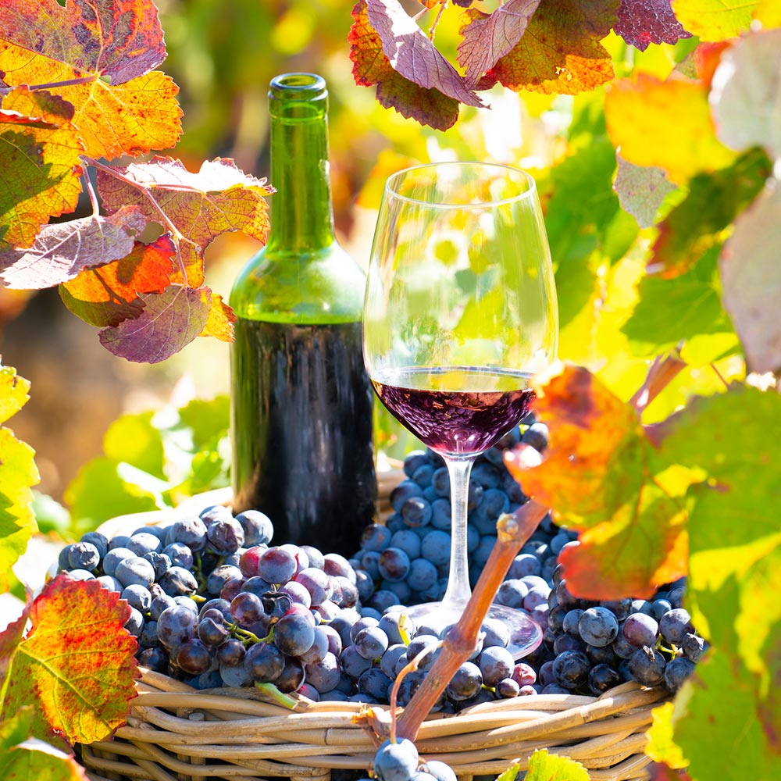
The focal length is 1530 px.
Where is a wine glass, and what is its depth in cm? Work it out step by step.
Location: (461, 330)
Opposite edges: (457, 162), (515, 654)
Span in pixels = √((515 − 457)² + (654 − 162)²) = 495 px
Actual span ≈ 23.2 cm
Depth = focal length × actual span ÷ span in pixels = 1530 × 23.2 ÷ 495 = 71.7 cm
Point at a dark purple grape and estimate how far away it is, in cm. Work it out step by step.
Location: (176, 626)
Opposite edges: (164, 646), (187, 608)
Span in pixels = √((187 − 164)² + (646 − 608)²) = 44 px
Actual span ≈ 1.9 cm
Depth = focal length × actual span ÷ span in pixels = 1530 × 1.9 ÷ 44 = 66.1 cm
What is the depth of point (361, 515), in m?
0.84
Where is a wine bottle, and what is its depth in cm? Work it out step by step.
Location: (301, 351)
Opposite edges: (293, 73), (308, 542)
Span in pixels = √((308 − 293)² + (542 − 73)²) = 469 px
Actual span ≈ 25.4 cm
Depth = focal length × actual span ÷ span in pixels = 1530 × 25.4 ÷ 469 = 82.9 cm
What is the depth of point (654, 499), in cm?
44.0
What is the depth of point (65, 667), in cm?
54.1
